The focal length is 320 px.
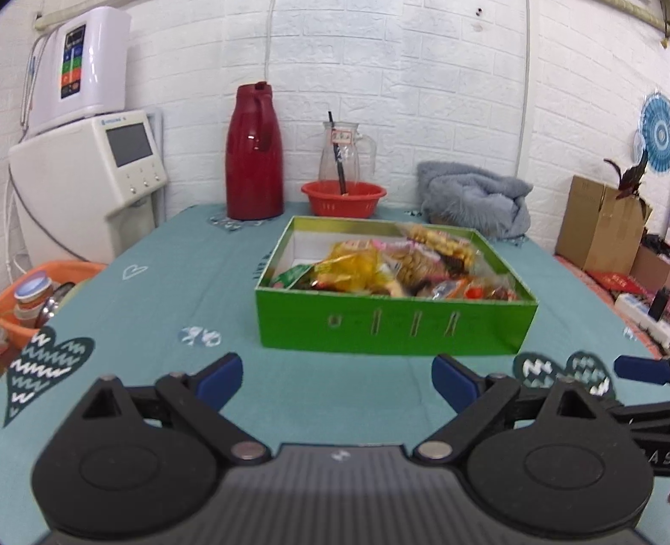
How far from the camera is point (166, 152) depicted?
72.7cm

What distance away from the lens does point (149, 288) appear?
0.395m

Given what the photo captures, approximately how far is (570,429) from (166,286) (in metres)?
0.456

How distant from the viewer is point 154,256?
1.600 ft

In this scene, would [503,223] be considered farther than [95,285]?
Yes

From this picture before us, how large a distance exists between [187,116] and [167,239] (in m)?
0.362

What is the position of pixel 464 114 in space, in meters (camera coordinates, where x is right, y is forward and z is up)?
(0.320, 0.677, 0.395)

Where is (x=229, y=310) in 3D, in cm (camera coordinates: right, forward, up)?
(-12.5, 36.2, -4.4)

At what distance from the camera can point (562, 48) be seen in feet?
1.784

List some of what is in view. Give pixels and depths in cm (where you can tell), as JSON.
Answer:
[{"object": "orange basin", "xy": [30, 303]}, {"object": "green box", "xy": [393, 323], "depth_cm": 28.3}, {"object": "glass jug", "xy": [345, 155]}, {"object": "red thermos", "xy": [254, 154], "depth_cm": 61.4}, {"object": "red bowl", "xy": [346, 199], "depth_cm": 61.2}, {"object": "grey fluffy cloth", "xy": [474, 196], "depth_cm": 62.6}]

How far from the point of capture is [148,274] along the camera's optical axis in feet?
1.414

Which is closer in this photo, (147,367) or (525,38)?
(147,367)

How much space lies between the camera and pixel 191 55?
61.0 centimetres

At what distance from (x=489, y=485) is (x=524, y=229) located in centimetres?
74.8

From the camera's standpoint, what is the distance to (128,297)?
36.9 cm

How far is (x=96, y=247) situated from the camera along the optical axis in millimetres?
596

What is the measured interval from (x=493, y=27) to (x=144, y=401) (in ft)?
3.082

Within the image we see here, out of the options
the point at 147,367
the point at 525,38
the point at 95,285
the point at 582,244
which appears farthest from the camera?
the point at 582,244
